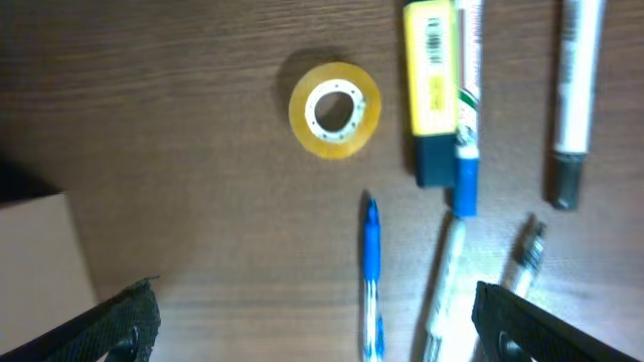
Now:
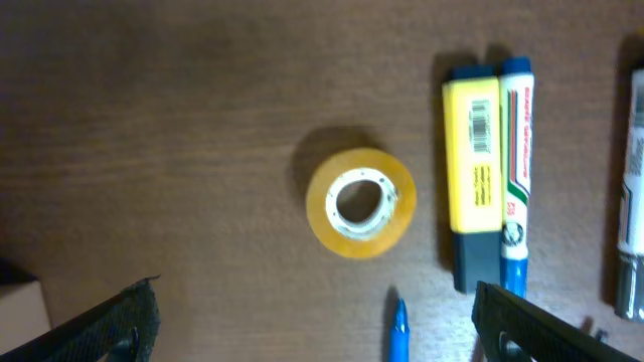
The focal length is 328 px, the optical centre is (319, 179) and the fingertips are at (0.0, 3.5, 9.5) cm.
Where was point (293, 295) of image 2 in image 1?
[281, 198]
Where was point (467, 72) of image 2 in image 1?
out of view
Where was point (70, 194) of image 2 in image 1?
[87, 115]
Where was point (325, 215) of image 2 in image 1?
[305, 123]
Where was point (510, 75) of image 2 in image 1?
out of view
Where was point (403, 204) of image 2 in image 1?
[370, 111]
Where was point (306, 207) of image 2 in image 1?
[289, 117]
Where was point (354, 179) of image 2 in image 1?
[329, 91]
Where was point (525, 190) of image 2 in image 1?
[474, 98]
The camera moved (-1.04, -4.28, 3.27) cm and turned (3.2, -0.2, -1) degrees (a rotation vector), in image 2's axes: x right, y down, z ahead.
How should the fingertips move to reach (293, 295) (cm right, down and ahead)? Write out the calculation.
Same point in image 1: (281, 198)
Lens distortion: small
Corrected for the turn = (281, 198) rotated by (-3.2, 0.2, 1) degrees = (281, 216)
Shift in y = 216 - 295 = -79 px
Pixels from centre = 216 - 179 = 37 px
Depth = (focal length * move down - pixels from centre * move ahead) / shift = (328 * (-4.28) - 37 * 3.27) / (-79) = (-1403.84 - 120.99) / (-79) = -1524.83 / (-79) = 19.3 cm
Right of the camera = (x - centre x) * depth / focal length = (293 - 319) * 19.3 / 328 = -1.5 cm
Down from the camera = (y - centre y) * depth / focal length = (295 - 179) * 19.3 / 328 = 6.8 cm
From the fingertips = (right, down, depth) - fingertips = (-1.5, 6.8, 19.3) - (0.0, 3.5, 9.5) = (-1.5, 3.3, 9.8) cm
Between the fingers? no
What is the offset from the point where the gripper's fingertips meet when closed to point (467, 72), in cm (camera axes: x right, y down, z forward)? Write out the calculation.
Same point in image 1: out of view, so can't triangulate
Depth by eye: about 15.9 cm
Right of the camera = (x - centre x) * depth / focal length = (467 - 319) * 15.9 / 328 = 7.2 cm
Down from the camera = (y - centre y) * depth / focal length = (72 - 179) * 15.9 / 328 = -5.2 cm
From the fingertips = (right, down, depth) - fingertips = (7.2, -5.2, 15.9) - (0.0, 3.5, 9.5) = (7.2, -8.7, 6.4) cm
Between the fingers? no
